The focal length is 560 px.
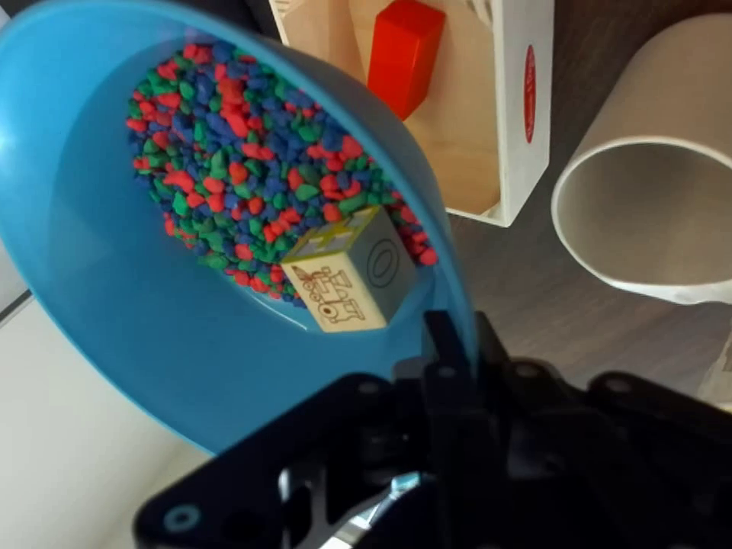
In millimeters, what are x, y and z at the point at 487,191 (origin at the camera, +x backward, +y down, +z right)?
(-352, -52, 76)

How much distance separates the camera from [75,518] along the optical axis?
1826 mm

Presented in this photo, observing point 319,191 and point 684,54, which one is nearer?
point 319,191

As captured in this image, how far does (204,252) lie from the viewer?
24.7cm

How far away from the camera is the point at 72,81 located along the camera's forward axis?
6.96 inches

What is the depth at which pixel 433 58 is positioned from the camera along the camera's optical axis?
1.116ft

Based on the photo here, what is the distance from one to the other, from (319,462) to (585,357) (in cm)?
43.3

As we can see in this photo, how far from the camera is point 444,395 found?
4.57 inches

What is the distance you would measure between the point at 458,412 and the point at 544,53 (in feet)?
0.792

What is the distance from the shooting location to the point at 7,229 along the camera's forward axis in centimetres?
19.5

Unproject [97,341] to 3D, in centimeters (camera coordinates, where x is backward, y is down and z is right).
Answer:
(-22.6, 2.8, -10.9)

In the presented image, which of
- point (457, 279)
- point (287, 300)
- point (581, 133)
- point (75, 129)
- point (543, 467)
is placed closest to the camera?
point (543, 467)

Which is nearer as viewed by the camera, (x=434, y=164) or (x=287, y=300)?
(x=287, y=300)

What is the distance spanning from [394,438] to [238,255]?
0.140 metres

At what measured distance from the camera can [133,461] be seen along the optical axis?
1.928 meters

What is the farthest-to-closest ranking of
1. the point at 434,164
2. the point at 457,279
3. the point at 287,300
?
the point at 434,164 → the point at 287,300 → the point at 457,279

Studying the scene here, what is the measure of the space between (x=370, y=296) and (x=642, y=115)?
122 mm

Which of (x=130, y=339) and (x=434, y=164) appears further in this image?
(x=434, y=164)

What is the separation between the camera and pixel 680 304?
1.263ft

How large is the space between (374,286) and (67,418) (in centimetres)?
175.6

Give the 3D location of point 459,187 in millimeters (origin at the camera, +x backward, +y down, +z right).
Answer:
(-365, -57, 61)

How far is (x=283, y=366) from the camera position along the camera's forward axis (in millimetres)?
245

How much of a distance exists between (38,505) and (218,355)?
185.0 cm
